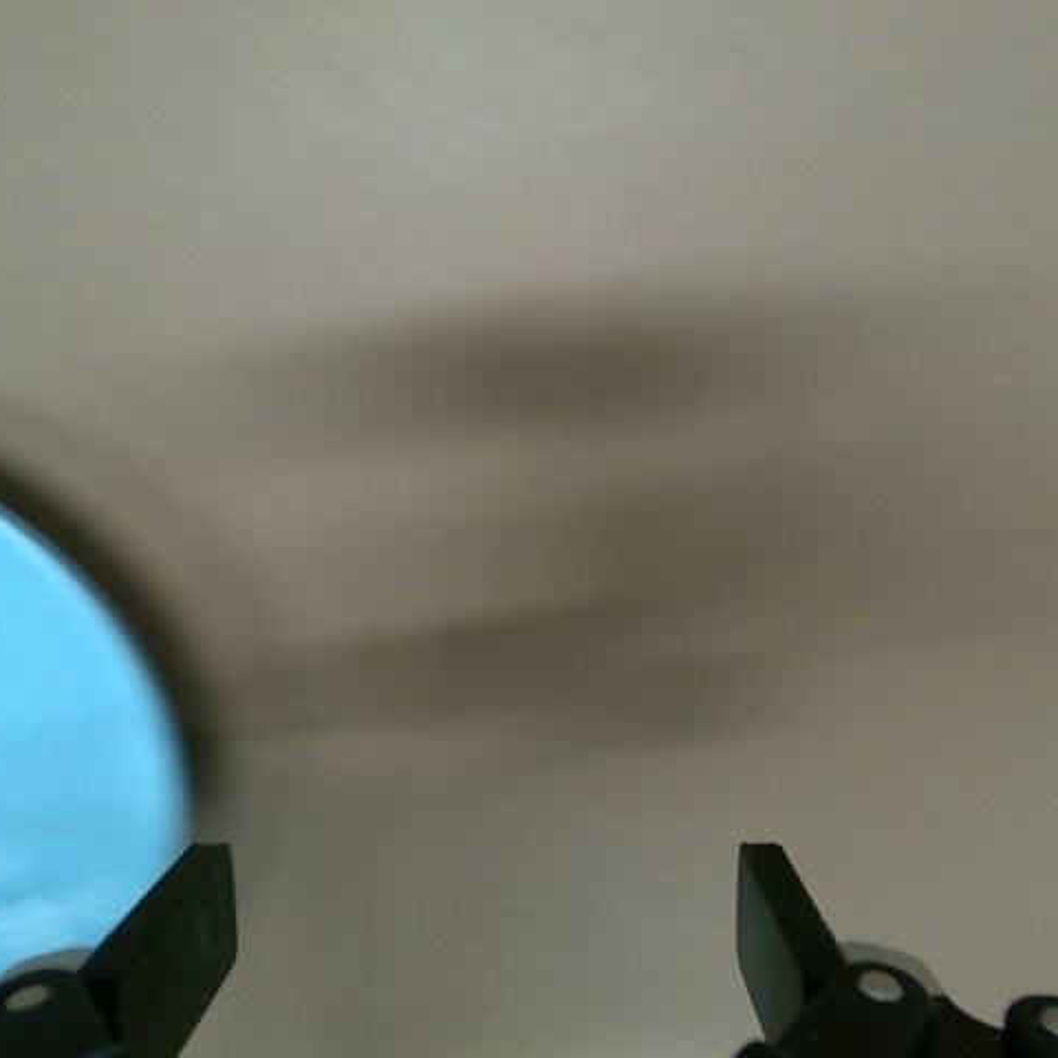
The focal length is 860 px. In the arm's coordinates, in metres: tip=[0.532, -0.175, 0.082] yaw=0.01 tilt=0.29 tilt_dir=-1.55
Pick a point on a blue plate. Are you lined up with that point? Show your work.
Blue plate: at (9, 776)
Spot straight below the gripper: (505, 638)
Gap right in the picture ≈ -0.151 m
Gap up in the picture ≈ -0.041 m
Picture right, in the arm's axes = (cos(yaw), sin(yaw)) = (cos(0.01), sin(0.01)) = (1.000, 0.010)
Picture up, in the arm's axes = (-sin(yaw), cos(yaw)) = (-0.010, 1.000)
Move = gap right × picture right + gap up × picture up = -0.151 × (1.000, 0.010) + (-0.041) × (-0.010, 1.000) = (-0.151, -0.043) m
Target = tip + move = (0.532, -0.175) + (-0.151, -0.043) = (0.381, -0.218) m
Distance to move = √((-0.151)² + (-0.043)²) = 0.157 m
Lined up (within 0.02 m)? 0.157 ≥ 0.02, so no
